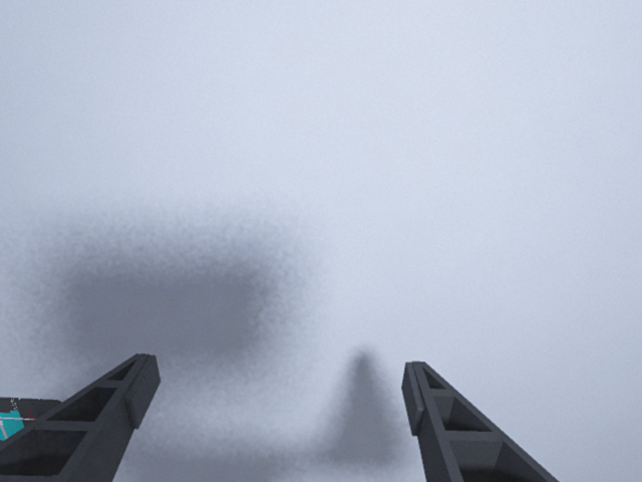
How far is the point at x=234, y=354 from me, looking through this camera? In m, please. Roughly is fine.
The depth is 0.19 meters.

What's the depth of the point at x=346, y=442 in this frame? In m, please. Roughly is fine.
Looks like 0.21 meters.

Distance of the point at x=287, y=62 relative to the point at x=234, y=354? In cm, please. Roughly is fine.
Looks like 13 centimeters.

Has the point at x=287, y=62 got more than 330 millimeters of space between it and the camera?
No.

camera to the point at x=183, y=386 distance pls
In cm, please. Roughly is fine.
Close to 20 centimeters.

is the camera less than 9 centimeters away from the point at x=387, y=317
No.

